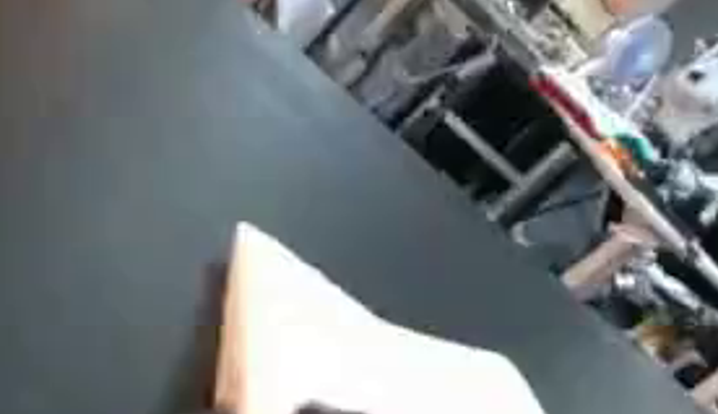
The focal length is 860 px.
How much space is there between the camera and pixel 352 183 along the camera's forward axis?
49.5 centimetres

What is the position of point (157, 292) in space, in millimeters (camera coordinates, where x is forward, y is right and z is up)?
(278, -67, -28)

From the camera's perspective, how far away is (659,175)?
9.870ft

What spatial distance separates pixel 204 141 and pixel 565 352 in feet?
0.961

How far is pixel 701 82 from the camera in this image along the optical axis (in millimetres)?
3216

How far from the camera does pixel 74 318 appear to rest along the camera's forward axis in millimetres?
238

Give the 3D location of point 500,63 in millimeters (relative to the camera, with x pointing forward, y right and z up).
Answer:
(2380, 366, 381)

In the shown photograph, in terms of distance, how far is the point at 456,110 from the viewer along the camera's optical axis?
442.7cm

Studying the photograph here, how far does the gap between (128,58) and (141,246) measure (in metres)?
0.134

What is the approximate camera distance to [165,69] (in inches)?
16.27

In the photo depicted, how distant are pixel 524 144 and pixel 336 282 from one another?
13.472 ft

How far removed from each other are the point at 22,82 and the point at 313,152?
8.12 inches

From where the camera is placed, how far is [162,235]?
1.001ft

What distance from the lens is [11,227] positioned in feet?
0.805

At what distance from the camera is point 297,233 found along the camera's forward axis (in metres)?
0.392

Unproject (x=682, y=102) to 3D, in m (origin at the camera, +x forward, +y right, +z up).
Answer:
(3.253, 1.128, 0.368)

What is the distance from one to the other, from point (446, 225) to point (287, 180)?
0.175 metres

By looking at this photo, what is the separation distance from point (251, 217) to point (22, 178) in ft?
0.393
